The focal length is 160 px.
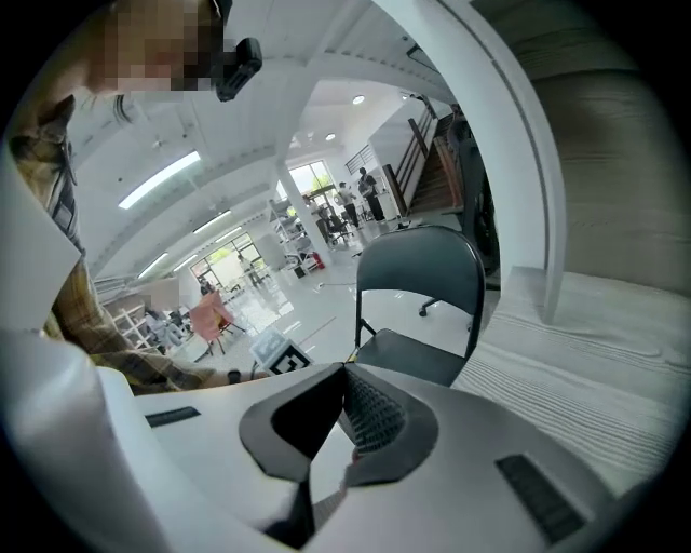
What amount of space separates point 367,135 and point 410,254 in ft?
14.564

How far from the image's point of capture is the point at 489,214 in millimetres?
717

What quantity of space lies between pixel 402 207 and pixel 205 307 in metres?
4.316

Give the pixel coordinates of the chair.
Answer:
[416, 352]

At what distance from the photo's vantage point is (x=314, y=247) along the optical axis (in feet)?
11.268

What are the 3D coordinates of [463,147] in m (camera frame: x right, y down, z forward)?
(0.477, -0.538, 0.459)

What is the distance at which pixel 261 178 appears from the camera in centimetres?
329.3

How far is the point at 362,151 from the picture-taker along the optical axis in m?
3.574

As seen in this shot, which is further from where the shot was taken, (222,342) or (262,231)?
(262,231)

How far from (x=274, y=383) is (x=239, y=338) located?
9.842ft

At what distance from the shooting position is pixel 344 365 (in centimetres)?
10.0

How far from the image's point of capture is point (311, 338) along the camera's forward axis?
1.641m

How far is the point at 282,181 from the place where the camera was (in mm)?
3028

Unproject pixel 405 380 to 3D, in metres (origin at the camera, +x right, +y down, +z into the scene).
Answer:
(0.034, 0.056, 0.080)

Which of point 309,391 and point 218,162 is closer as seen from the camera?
point 309,391

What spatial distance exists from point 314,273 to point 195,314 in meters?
2.292

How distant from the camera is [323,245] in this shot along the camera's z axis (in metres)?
3.474

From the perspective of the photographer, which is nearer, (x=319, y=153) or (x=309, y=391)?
(x=309, y=391)
